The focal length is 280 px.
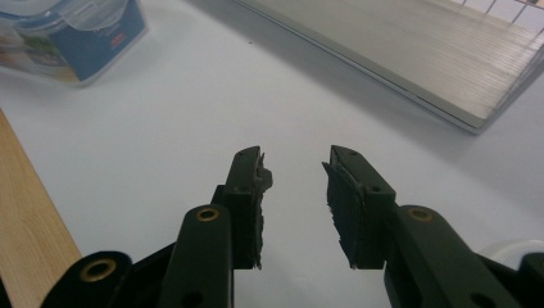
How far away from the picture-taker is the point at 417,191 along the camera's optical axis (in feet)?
0.624

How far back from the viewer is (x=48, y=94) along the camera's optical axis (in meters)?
0.248

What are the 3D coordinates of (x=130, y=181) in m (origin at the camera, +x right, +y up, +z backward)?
(-0.100, -0.020, -0.198)

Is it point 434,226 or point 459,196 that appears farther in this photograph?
point 459,196

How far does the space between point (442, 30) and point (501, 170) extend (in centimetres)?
15.3

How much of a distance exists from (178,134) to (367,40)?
0.194 meters

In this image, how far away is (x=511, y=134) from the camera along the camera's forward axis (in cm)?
21.7

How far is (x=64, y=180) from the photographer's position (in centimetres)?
19.9

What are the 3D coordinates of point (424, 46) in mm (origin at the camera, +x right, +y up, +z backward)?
(143, 100, -259)

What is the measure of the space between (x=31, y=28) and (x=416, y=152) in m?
0.296

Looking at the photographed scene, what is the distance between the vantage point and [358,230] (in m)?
0.077

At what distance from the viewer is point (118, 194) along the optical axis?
192 mm

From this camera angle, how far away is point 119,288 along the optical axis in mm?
53

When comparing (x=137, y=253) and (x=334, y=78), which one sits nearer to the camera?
(x=137, y=253)

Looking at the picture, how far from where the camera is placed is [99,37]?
0.245 m

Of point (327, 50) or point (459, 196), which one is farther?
point (327, 50)

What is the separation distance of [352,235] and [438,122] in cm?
18.9

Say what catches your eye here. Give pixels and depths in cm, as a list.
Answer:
- box [71,39]: 22.1 cm
